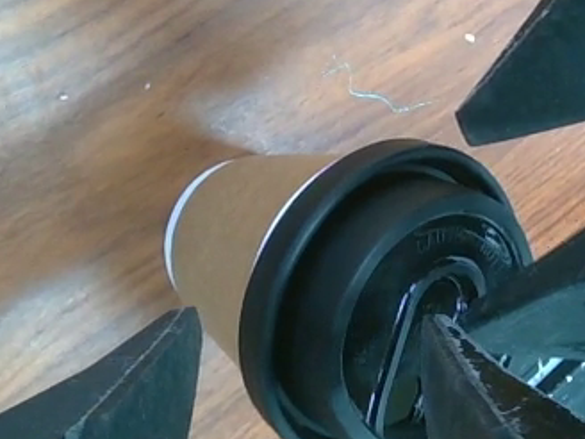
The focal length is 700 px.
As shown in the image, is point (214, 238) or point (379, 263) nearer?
point (379, 263)

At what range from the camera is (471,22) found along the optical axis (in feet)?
0.98

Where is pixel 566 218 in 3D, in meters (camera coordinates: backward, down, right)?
(-0.354, -0.001, 0.144)

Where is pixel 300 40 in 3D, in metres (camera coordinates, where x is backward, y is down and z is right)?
(-0.257, -0.066, 0.003)

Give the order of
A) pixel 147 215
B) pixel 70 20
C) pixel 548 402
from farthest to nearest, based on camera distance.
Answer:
pixel 147 215 → pixel 70 20 → pixel 548 402

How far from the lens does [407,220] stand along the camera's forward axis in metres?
0.15

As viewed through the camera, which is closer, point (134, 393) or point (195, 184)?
point (134, 393)

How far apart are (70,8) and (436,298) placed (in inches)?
5.57

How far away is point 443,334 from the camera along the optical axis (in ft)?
0.41

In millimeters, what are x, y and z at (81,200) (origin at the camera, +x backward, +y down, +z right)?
(-227, -6, -67)

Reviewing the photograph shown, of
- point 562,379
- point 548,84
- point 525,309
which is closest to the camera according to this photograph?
point 525,309

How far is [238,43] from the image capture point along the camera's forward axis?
0.24 meters

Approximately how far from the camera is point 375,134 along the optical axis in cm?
28.2

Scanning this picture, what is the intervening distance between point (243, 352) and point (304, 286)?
0.02m

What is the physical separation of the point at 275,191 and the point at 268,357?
0.04 metres

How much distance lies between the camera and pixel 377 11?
27.2cm

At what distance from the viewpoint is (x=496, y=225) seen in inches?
6.59

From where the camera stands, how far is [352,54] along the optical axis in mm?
269

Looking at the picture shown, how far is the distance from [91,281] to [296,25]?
115mm

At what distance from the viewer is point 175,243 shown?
228 mm

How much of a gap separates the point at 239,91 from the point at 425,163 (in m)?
0.10

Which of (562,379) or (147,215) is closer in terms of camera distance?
(147,215)
